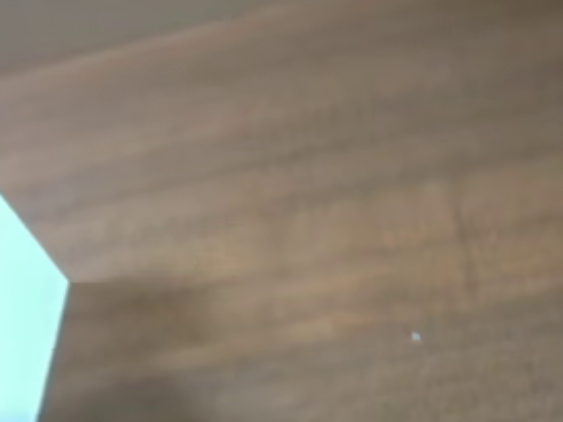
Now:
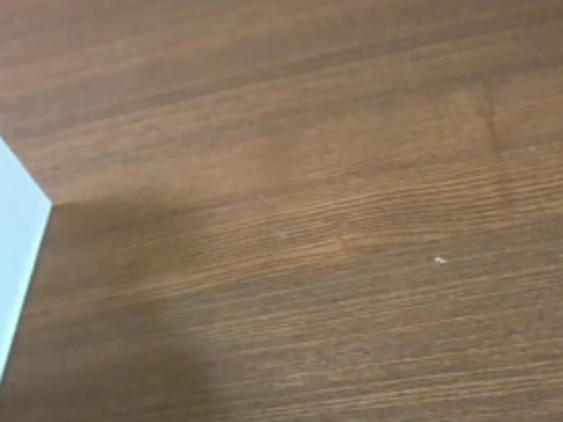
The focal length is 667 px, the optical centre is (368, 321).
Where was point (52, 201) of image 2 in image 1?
[68, 280]
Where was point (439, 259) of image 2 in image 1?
[415, 336]
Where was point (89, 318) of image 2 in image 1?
[107, 390]
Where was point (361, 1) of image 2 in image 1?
[343, 95]
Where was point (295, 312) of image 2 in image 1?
[292, 384]
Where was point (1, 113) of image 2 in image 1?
[16, 196]
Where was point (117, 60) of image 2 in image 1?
[123, 147]
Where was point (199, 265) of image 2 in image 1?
[205, 341]
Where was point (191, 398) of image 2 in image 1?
out of view
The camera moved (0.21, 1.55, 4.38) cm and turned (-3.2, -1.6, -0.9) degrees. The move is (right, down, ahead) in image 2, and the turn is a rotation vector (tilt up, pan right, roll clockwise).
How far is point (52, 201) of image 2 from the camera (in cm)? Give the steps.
Match in image 1: (68, 280)
Lens distortion: small
Corrected for the turn = (68, 280) rotated by (3.2, 1.6, 0.9) degrees = (90, 239)
Parallax in x = 90 − 52 = 38 px
Pixels from centre = 90 − 368 = -278 px
Depth = (focal length × move right − pixels from centre × move ahead) ÷ parallax = (667 × 0.21 − (-278) × 4.38) ÷ 38 = (140.07 − (-1217.64)) ÷ 38 = 1357.71 ÷ 38 = 35.7 cm
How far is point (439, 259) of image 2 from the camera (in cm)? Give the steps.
Match in image 1: (415, 336)
Lens distortion: small
Corrected for the turn = (415, 336) rotated by (3.2, 1.6, 0.9) degrees = (434, 300)
Parallax in y = 300 − 259 = 41 px
Pixels from centre = 300 − 321 = -21 px
Depth = (focal length × move down − pixels from centre × move ahead) ÷ parallax = (667 × 1.55 − (-21) × 4.38) ÷ 41 = (1033.85 − (-91.98)) ÷ 41 = 1125.83 ÷ 41 = 27.5 cm
